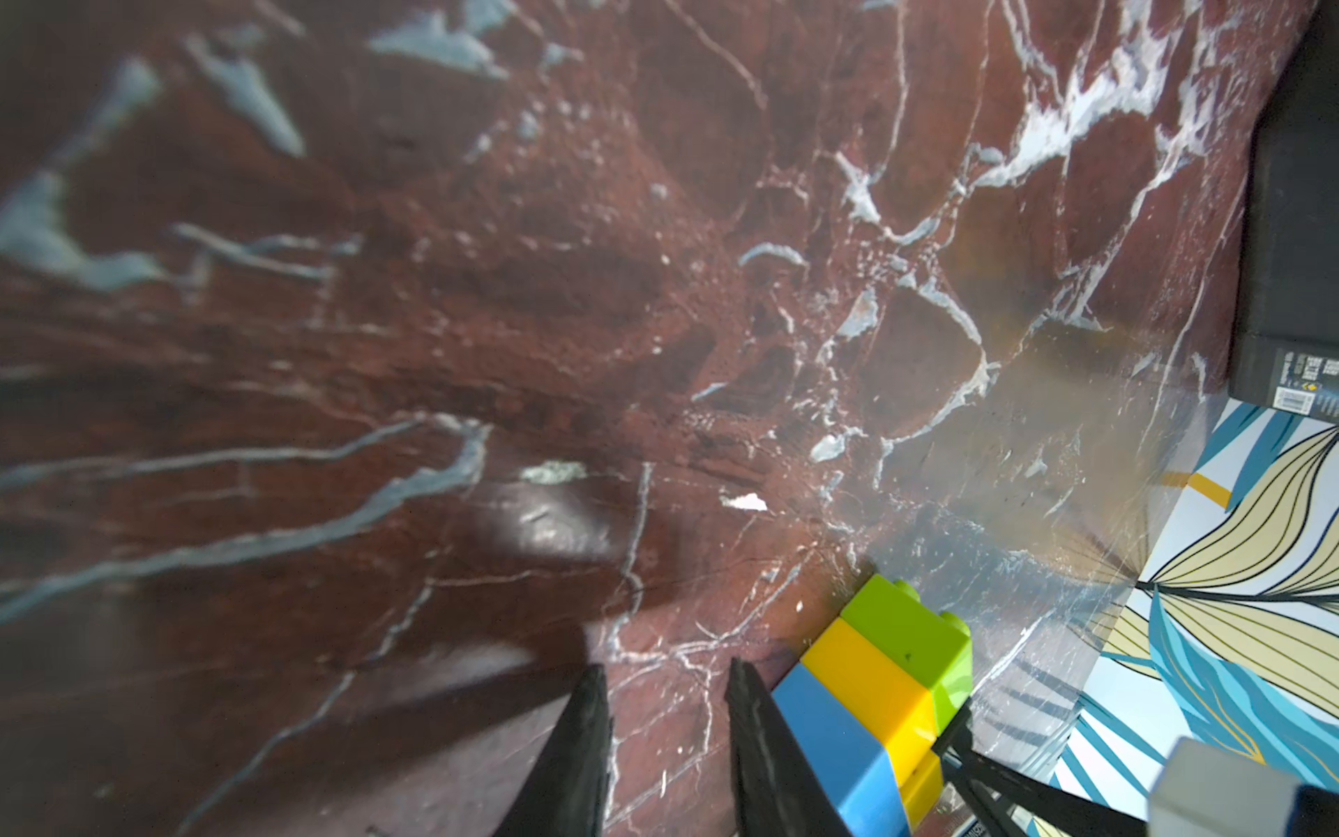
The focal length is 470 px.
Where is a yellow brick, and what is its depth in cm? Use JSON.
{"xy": [876, 690], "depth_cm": 14.1}
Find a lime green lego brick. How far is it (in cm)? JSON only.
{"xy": [918, 637], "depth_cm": 14.6}
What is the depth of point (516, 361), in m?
0.071
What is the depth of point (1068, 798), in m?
0.195
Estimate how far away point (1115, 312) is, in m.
0.206
